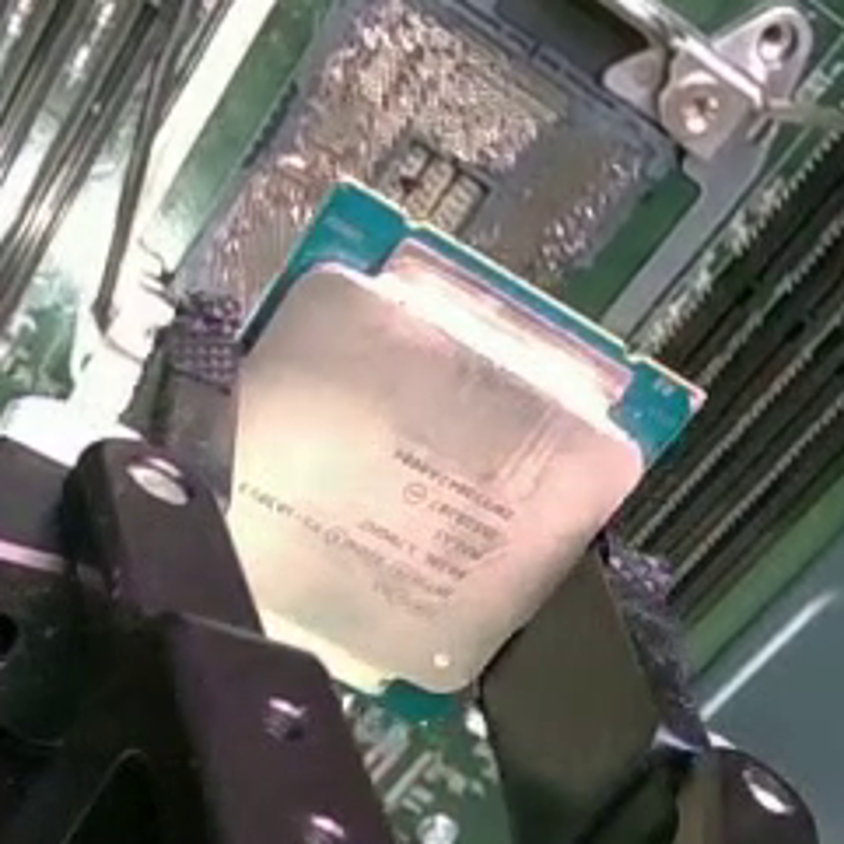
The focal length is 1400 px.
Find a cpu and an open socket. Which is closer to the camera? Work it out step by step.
Cpu: at (450, 453), depth ≈ 14.2 cm
Open socket: at (478, 82), depth ≈ 19.3 cm
Depths: 14.2 < 19.3
Closer to the camera: cpu
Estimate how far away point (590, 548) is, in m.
0.149
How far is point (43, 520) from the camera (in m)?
0.109
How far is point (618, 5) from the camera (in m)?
0.183
